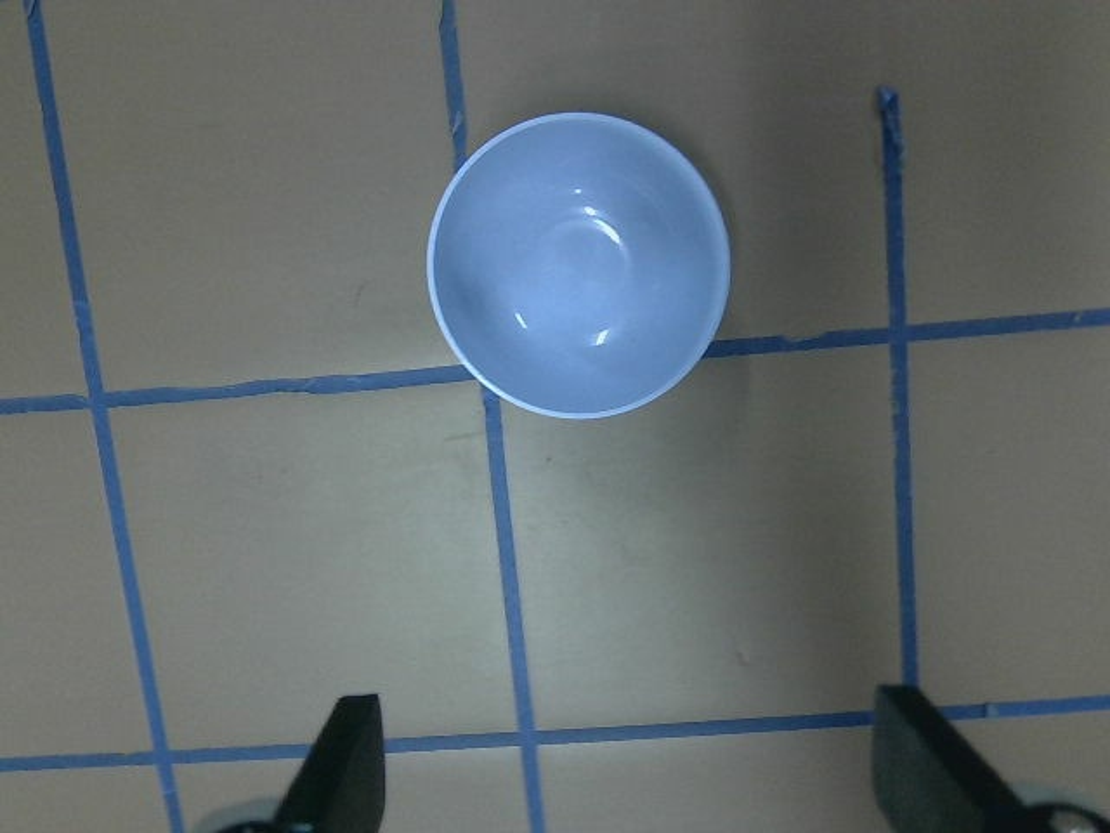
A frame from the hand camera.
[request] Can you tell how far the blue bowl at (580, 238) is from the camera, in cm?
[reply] 45 cm
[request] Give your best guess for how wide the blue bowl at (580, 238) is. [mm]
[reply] 151 mm
